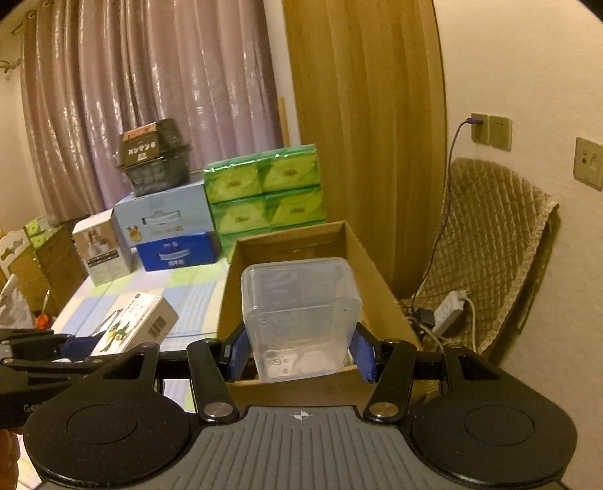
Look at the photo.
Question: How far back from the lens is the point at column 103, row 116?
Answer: Maybe 122.7 cm.

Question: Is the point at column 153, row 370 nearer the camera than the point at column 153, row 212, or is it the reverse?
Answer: the point at column 153, row 370

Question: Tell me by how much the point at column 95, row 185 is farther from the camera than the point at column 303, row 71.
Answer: I'd say 74.2 cm.

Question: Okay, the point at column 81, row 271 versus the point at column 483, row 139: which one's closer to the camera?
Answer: The point at column 483, row 139 is closer.

